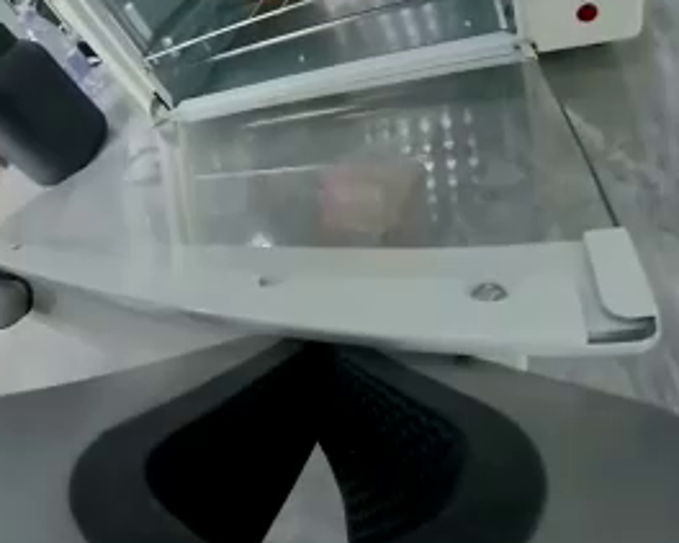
> How far is it from the point at (340, 60) over to the point at (240, 217)?
1) 6.1in
2) 8.6in
1
> How far from the point at (662, 294) is the point at (78, 21)?
1) 8.1in
2) 3.9in
3) 17.1in
3
> What's the depth to the point at (340, 60)?
1) 11.3in
2) 21.8in
1
> Is the point at (672, 171) further back in the scene than the point at (78, 21)?
1) No
2) Yes
1
> Could you estimate how far the point at (369, 47) is from the camera?
1) 20.8in
2) 74.2in
3) 39.3in
4) 11.0in
4
